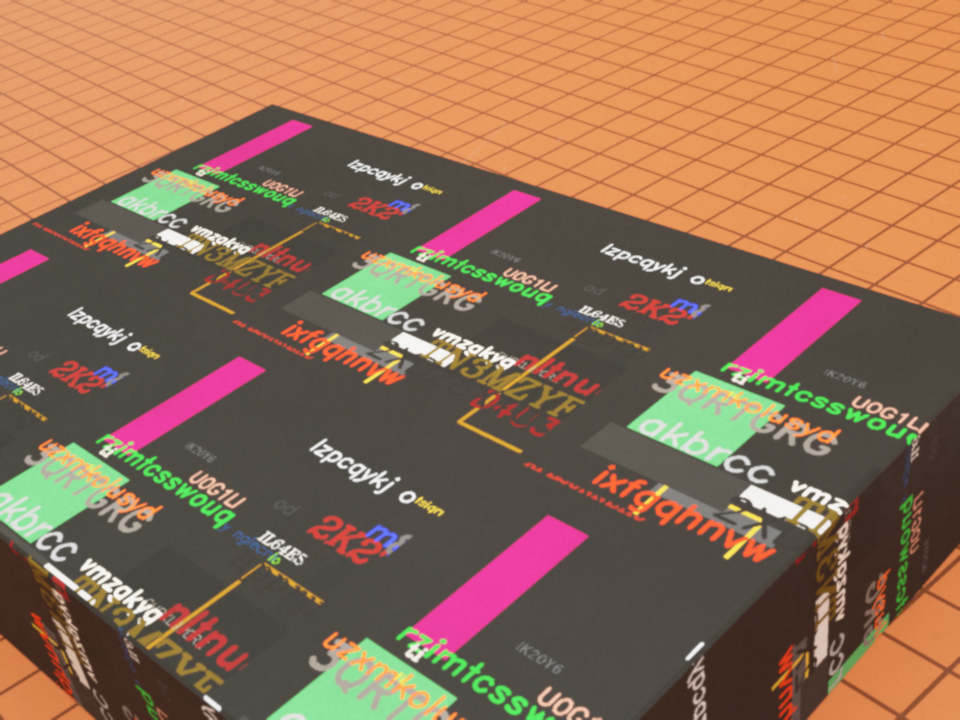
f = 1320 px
Camera distance of point (x=455, y=590), in millimeters? Answer: 259mm
Point (x=516, y=657) closer than point (x=79, y=357)? Yes or no? Answer: yes
Say how much deeper point (x=861, y=120) sits than point (x=657, y=239). Report lengths in millimeters. Answer: 165mm
